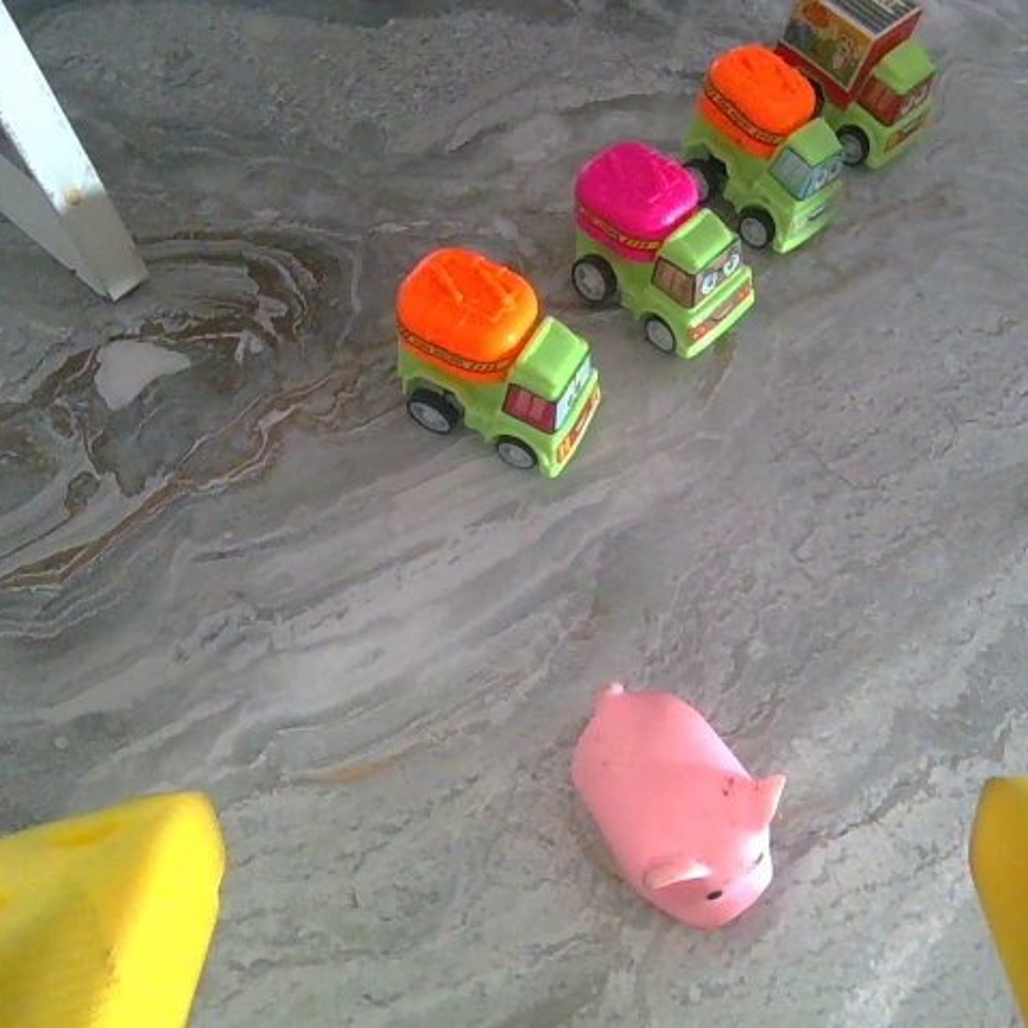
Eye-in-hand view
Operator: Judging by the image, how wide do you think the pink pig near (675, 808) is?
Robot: 3.1cm
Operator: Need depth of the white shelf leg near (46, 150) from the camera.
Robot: 16.9cm.
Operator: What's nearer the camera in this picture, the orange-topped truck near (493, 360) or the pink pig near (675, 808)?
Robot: The pink pig is in front.
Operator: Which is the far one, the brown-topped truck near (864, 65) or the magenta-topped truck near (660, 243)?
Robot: The brown-topped truck is more distant.
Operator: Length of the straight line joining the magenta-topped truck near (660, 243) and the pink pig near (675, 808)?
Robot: I get 13.2cm.
